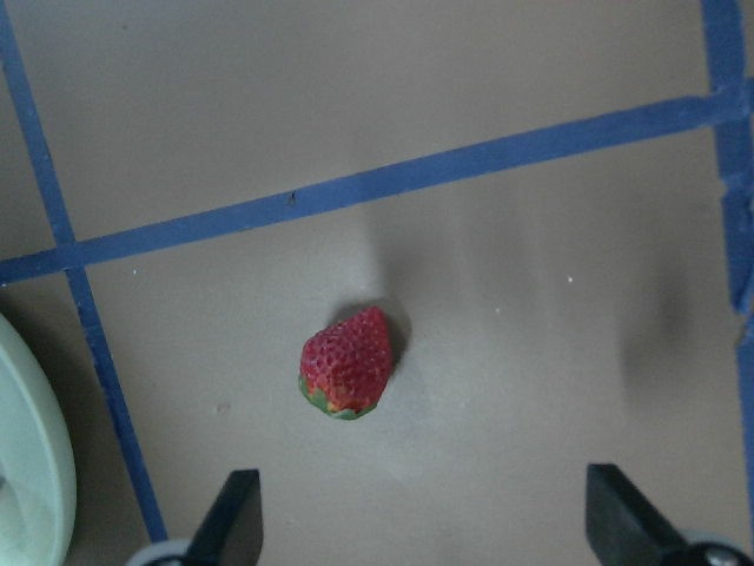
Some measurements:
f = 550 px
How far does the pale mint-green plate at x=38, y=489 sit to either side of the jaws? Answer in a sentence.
The off-center distance of the pale mint-green plate from the gripper centerline is 16.2 centimeters to the left.

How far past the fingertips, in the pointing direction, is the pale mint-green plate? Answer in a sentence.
Depth-wise, along the approach, the pale mint-green plate lies in front of the fingers by 7.3 centimeters.

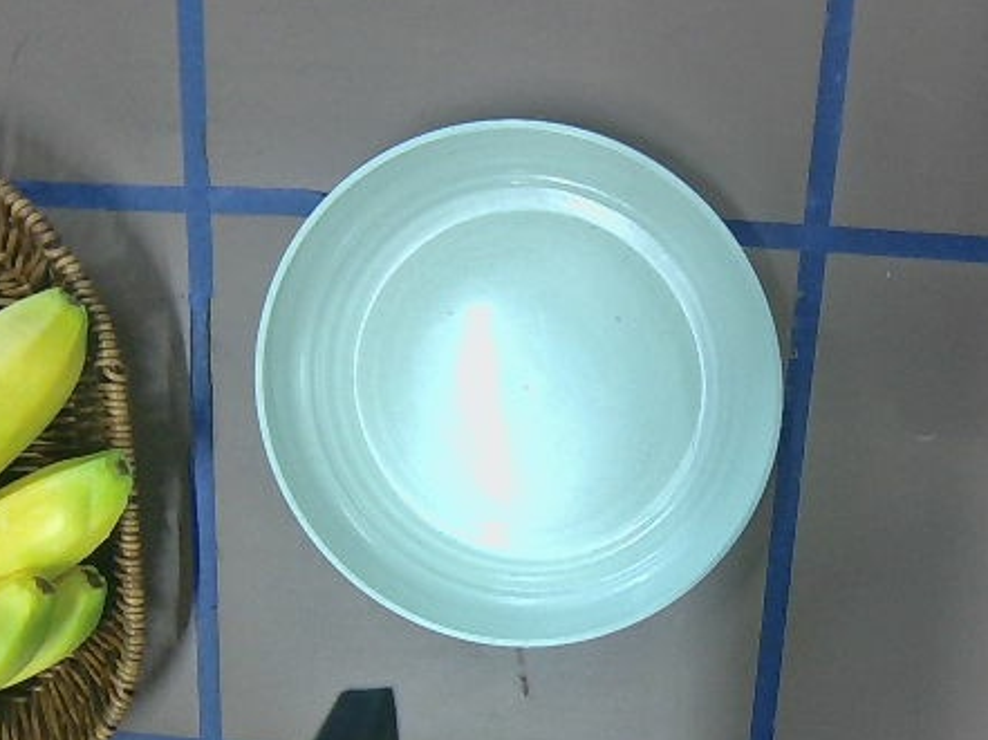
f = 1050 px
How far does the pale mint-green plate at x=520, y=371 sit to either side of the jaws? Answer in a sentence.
The off-center distance of the pale mint-green plate from the gripper centerline is 6.2 centimeters to the left.

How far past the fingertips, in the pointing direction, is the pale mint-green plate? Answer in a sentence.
Depth-wise, along the approach, the pale mint-green plate lies in front of the fingers by 25.6 centimeters.

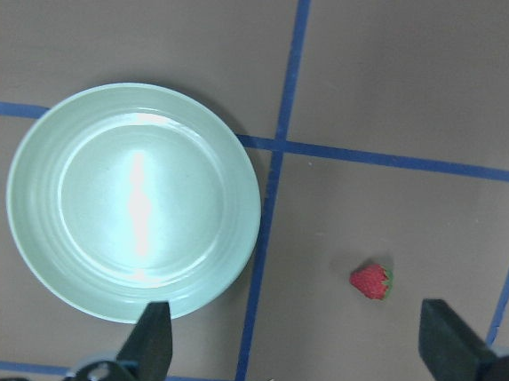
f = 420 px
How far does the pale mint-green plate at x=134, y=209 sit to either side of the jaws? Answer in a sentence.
The off-center distance of the pale mint-green plate from the gripper centerline is 12.5 centimeters to the left.

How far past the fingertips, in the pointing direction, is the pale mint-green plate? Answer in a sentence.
Depth-wise, along the approach, the pale mint-green plate lies in front of the fingers by 19.2 centimeters.

